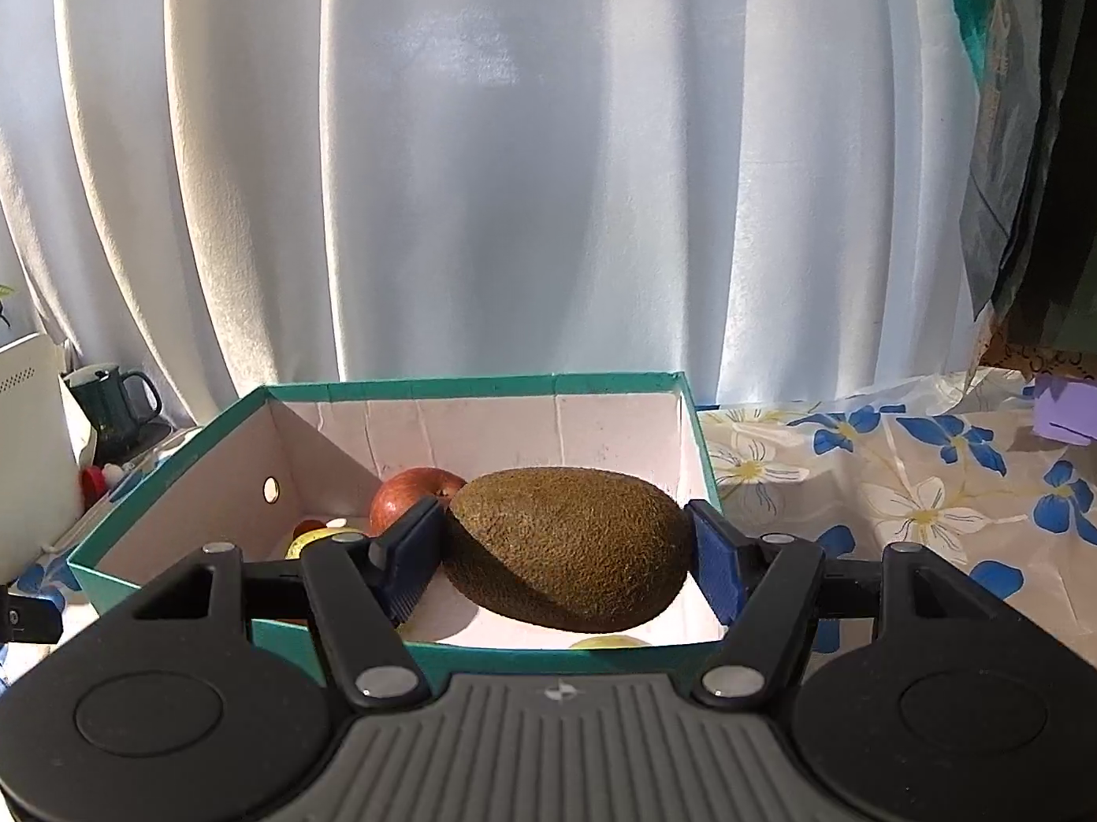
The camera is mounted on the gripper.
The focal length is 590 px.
closer to camera: the brown kiwi or the teal box?
the brown kiwi
real length of the brown kiwi? A rough figure will do.
53 mm
